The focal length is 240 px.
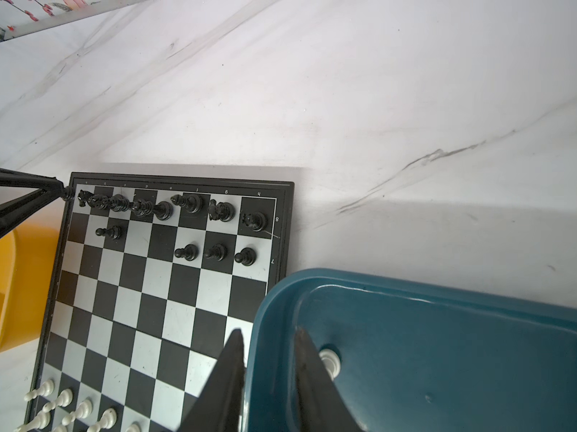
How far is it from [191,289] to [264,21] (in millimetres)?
289

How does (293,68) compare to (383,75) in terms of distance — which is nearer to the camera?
(383,75)

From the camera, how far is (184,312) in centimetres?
23.7

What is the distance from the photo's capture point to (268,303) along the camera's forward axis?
0.17 m

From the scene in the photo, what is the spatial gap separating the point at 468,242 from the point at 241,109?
0.24m

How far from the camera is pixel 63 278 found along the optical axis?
289 mm

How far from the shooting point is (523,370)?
0.602 feet

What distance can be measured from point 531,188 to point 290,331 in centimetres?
21.1

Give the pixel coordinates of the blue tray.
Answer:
(416,297)

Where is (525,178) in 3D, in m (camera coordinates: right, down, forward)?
(0.173, -0.027, 0.195)

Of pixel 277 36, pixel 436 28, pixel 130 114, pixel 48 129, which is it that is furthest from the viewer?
pixel 48 129

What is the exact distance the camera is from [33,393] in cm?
26.1

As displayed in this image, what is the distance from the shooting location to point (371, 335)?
20.8cm

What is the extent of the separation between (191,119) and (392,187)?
23.6cm

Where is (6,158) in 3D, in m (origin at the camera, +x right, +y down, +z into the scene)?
(-0.513, -0.096, 0.388)

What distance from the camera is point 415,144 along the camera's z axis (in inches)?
8.51

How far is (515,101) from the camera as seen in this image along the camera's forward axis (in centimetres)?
20.1

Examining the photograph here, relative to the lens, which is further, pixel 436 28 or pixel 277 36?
pixel 277 36
